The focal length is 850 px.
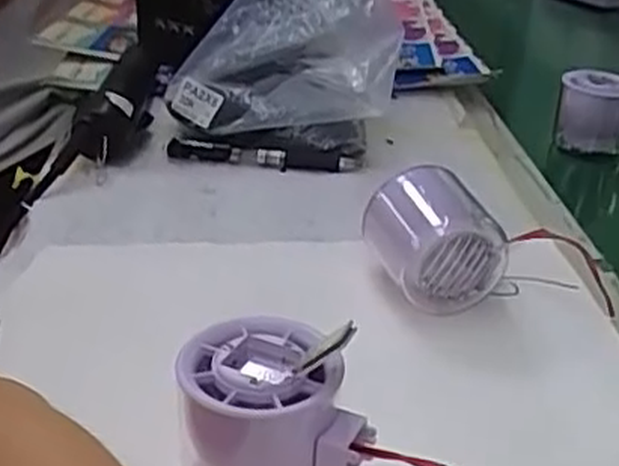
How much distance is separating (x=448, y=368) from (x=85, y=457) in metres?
0.20

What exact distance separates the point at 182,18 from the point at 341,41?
18.9 cm

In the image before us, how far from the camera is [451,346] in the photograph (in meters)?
0.41

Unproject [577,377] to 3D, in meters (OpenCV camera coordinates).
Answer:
(0.121, 0.065, 0.388)

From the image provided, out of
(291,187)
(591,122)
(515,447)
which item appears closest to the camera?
(515,447)

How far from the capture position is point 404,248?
421 millimetres

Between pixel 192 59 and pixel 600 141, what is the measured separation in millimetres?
315

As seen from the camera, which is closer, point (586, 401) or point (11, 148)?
point (586, 401)

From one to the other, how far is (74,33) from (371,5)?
39.3cm

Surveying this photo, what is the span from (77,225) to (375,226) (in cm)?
17.9

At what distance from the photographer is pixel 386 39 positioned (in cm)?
60.6

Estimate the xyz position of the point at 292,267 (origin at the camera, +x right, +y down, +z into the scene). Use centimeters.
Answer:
(-0.9, 1.9, 47.0)

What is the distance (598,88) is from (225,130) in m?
0.29

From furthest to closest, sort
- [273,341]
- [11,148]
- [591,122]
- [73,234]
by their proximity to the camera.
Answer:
1. [11,148]
2. [591,122]
3. [73,234]
4. [273,341]

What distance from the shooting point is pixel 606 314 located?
1.384ft

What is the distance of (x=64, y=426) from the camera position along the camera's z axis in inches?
10.76

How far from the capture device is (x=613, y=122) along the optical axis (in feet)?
2.14

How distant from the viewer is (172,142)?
1.958 feet

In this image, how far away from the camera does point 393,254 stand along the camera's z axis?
0.43 metres

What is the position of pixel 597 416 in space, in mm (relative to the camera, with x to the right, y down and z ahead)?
(122, 78, 366)

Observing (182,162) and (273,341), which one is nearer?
(273,341)

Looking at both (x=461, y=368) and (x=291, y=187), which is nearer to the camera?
(x=461, y=368)

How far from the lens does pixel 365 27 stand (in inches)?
24.13
